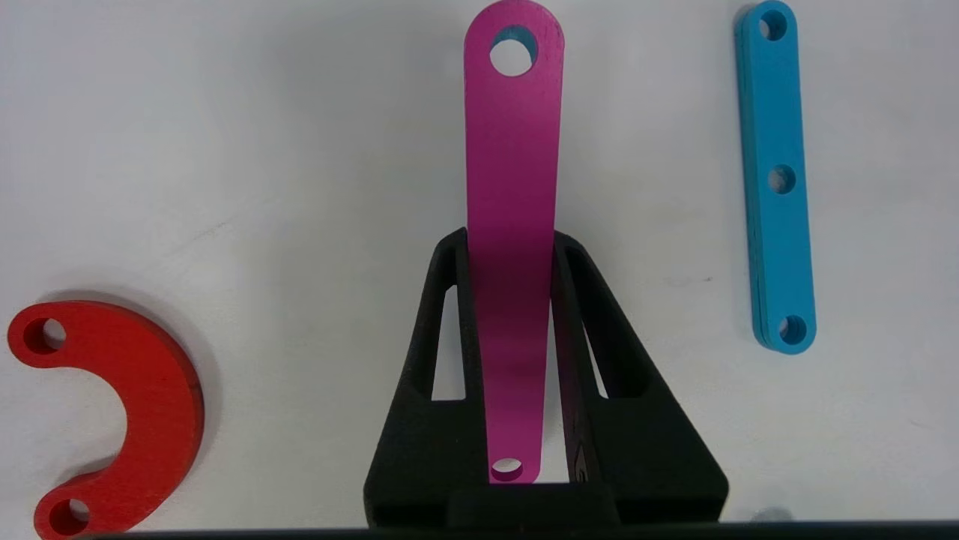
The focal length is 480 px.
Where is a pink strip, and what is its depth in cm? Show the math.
Location: (514, 149)
Opposite edges: (467, 241), (554, 241)
Apparent span = 554 - 467 = 87 px
Physical span ≈ 2.1 cm
Depth = focal length × physical span / apparent span = 480 × 2.1 / 87 = 11.6 cm
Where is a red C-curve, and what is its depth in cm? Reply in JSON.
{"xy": [141, 397], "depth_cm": 13.6}
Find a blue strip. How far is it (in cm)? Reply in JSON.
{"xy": [780, 181], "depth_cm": 16.2}
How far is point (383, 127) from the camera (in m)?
0.15
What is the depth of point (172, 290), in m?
0.14
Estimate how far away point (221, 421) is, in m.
0.14
